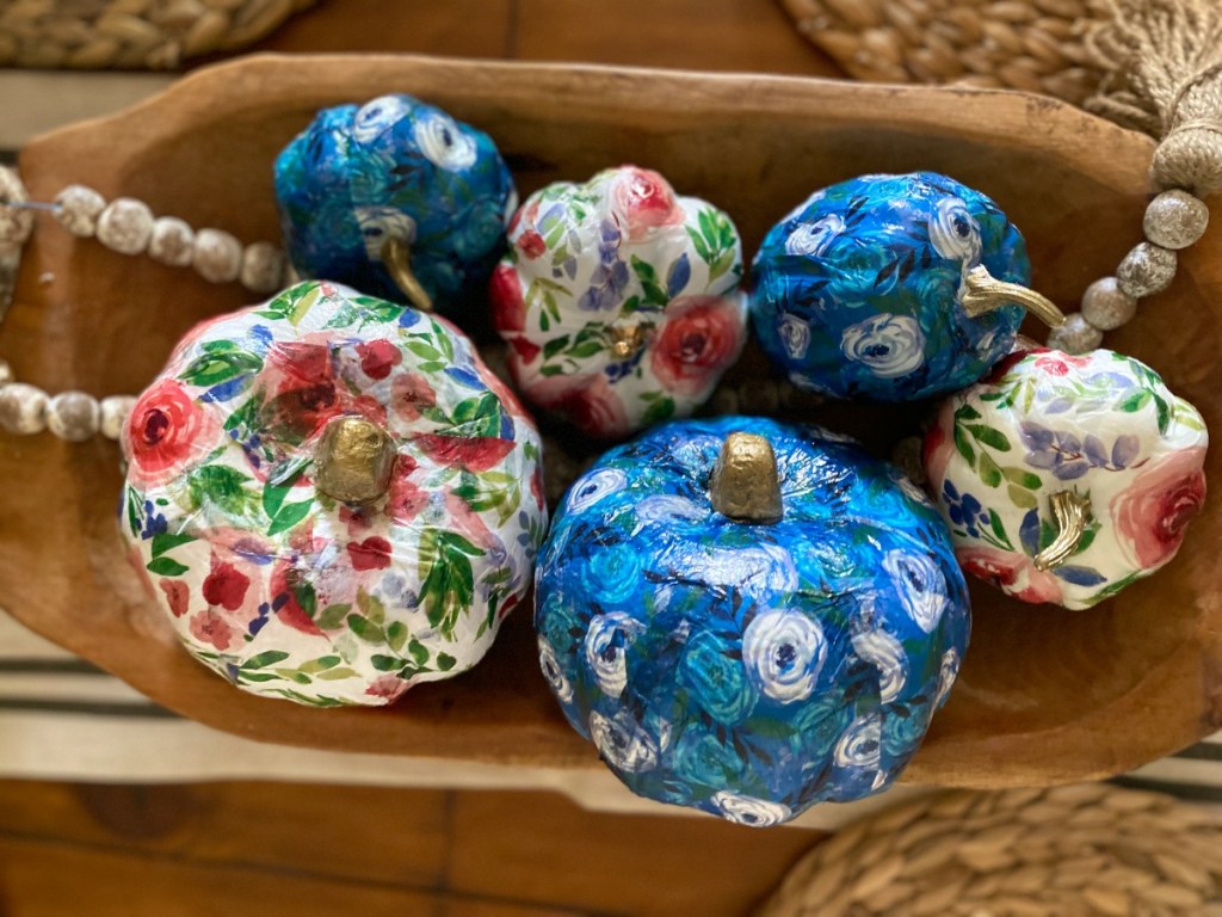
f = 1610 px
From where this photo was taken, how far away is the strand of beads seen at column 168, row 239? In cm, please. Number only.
56.0
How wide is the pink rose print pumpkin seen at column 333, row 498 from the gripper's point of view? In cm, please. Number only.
12.4
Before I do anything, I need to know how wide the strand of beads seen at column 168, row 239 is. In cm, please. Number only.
1.7
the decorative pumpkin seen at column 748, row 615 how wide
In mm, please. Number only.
122
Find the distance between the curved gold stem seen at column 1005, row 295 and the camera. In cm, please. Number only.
46.4
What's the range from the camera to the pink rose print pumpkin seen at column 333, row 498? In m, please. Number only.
0.471
